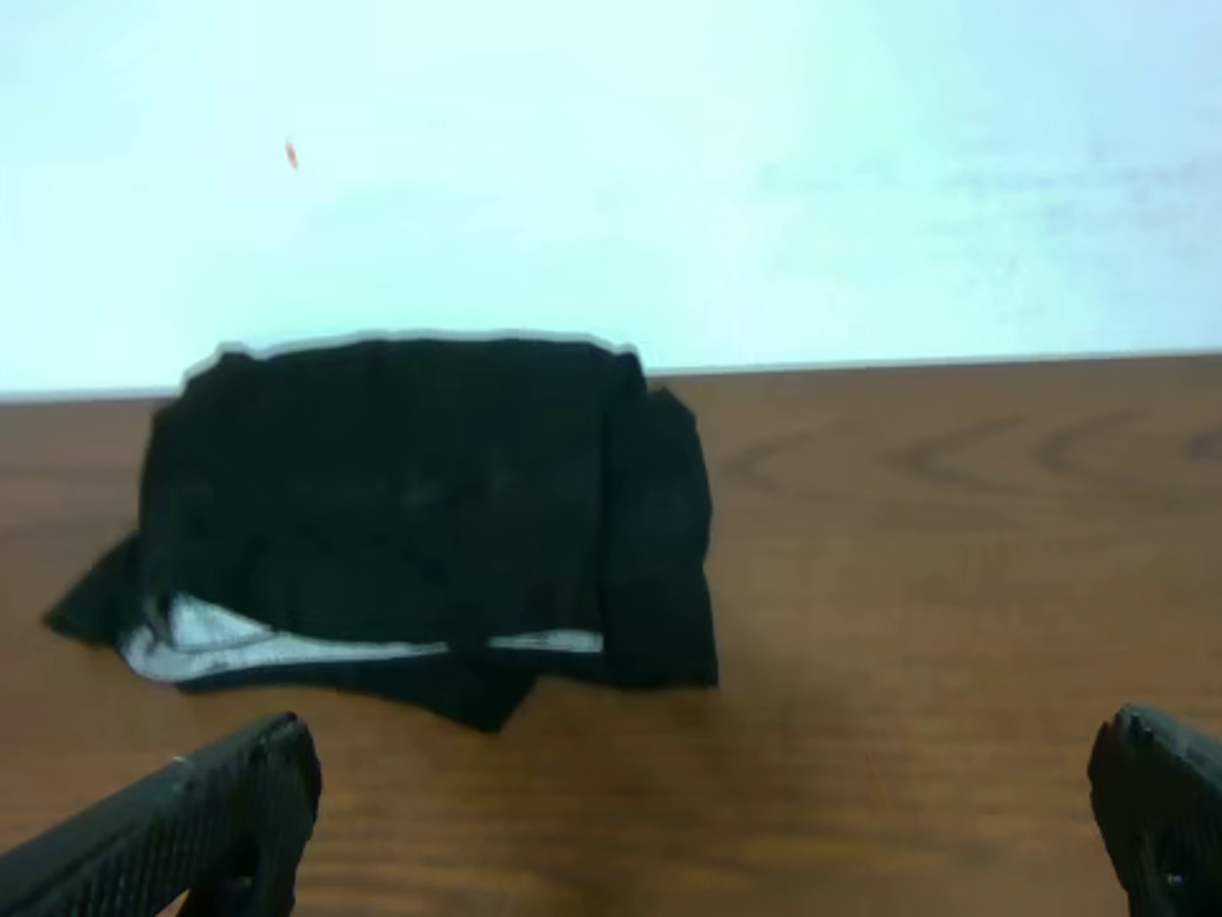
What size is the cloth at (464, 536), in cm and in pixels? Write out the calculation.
Physical span ≈ 28.4 cm
Edges: (131, 536), (706, 536)
Apparent span = 706 - 131 = 575 px
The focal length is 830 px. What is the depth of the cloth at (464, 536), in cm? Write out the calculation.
Depth = focal length · physical span / apparent span = 830 · 28.4 / 575 = 41.0 cm
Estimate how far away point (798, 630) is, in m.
0.44
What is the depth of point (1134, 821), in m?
0.09
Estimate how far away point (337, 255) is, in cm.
51.5
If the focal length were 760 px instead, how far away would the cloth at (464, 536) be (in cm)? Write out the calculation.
Depth = focal length · physical span / apparent span = 760 · 28.4 / 575 = 37.5 cm
